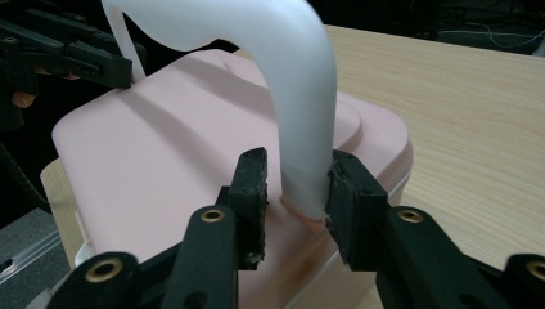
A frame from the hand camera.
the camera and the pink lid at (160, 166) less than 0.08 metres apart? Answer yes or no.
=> no
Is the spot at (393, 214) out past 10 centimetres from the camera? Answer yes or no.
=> no
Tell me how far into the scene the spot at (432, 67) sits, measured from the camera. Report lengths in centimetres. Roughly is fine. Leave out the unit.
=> 42
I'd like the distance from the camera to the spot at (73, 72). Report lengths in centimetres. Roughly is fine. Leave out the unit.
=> 22
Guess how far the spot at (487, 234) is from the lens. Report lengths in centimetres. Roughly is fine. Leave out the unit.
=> 23
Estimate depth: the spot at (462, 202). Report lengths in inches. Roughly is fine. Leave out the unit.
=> 10
